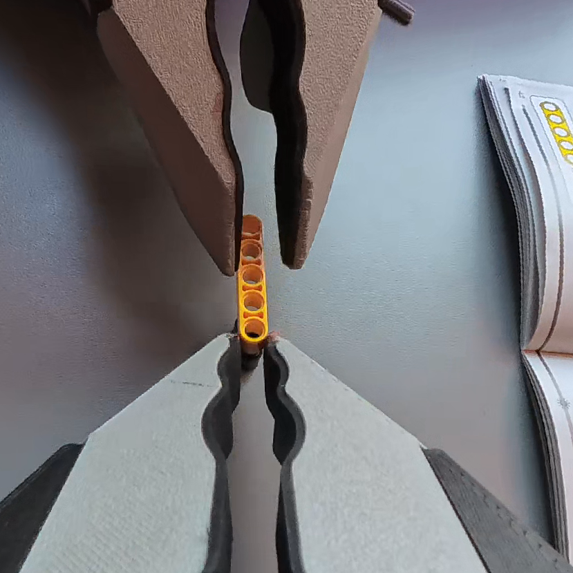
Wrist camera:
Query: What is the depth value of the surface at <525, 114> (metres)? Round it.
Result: It's roughly 0.23 metres from the lens.
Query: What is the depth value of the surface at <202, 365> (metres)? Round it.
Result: It's roughly 0.12 metres from the lens.
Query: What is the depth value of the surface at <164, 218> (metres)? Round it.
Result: It's roughly 0.19 metres from the lens.
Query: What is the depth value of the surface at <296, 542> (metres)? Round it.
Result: It's roughly 0.07 metres from the lens.
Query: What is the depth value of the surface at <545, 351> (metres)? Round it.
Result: It's roughly 0.19 metres from the lens.
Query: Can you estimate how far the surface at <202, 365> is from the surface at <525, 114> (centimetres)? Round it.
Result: I get 17 centimetres.
